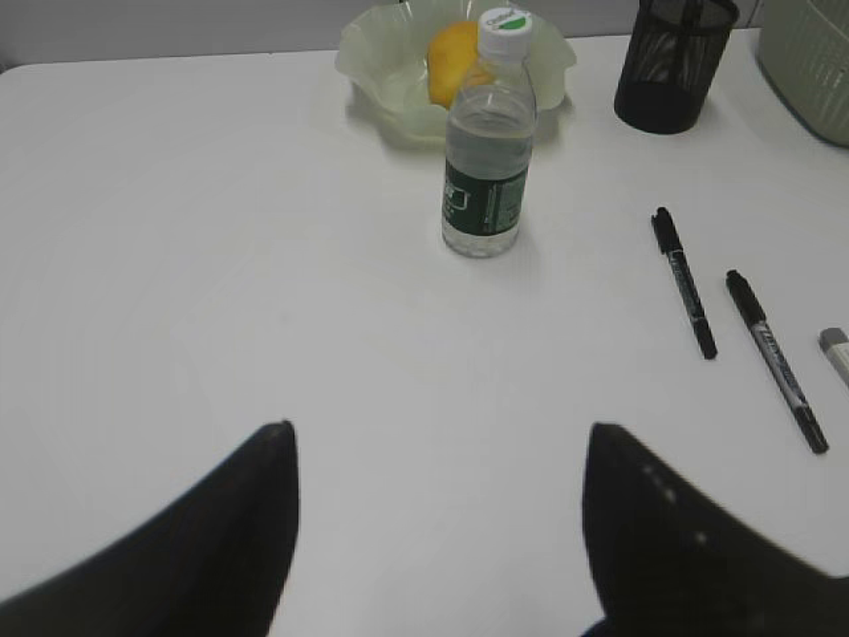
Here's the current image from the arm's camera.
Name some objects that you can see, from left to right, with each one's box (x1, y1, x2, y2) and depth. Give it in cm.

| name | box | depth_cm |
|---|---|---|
| pale green bowl | [336, 0, 576, 137] | 63.4 |
| orange fruit | [427, 21, 478, 109] | 58.7 |
| clear plastic water bottle | [442, 7, 537, 257] | 40.8 |
| black mesh pen holder | [614, 0, 739, 134] | 55.0 |
| black marker pen | [651, 207, 718, 360] | 50.1 |
| black marker pen | [726, 271, 829, 454] | 45.4 |
| green plastic basket | [759, 0, 849, 146] | 60.0 |
| white marker | [818, 328, 849, 386] | 43.7 |

